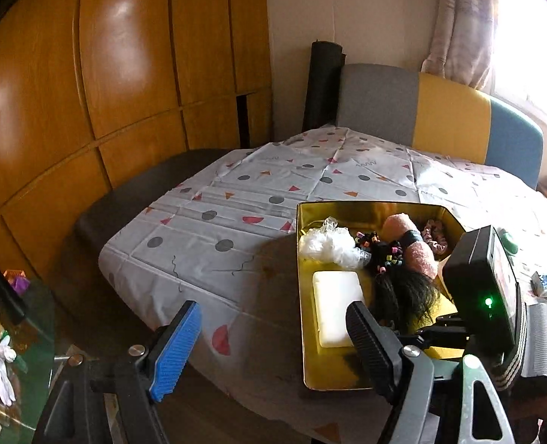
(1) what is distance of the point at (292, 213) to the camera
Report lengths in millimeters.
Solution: about 427 millimeters
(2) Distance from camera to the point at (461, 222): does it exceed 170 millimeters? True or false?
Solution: true
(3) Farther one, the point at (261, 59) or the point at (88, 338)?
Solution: the point at (261, 59)
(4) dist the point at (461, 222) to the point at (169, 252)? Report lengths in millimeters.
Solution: about 586 millimeters
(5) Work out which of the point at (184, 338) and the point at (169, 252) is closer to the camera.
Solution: the point at (184, 338)
